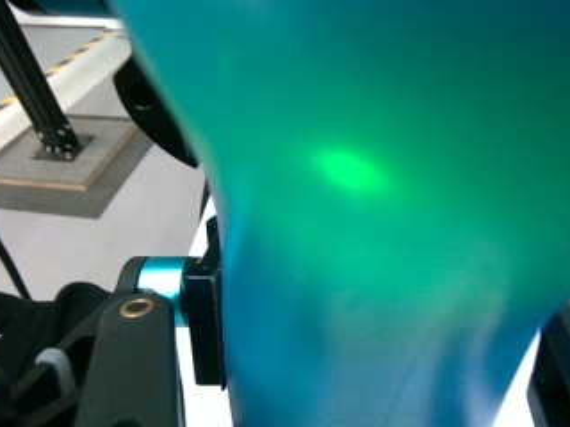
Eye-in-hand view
From where this photo was taken, how far away is the surface at [202, 296] (millimetres)? Leave out the unit.

83

Estimate depth: the surface at [296, 322]. In millimetres, please. Leave out the unit.

65

How far back from the lens is the surface at [25, 251] (millimetres)? Leave out the unit.

1214

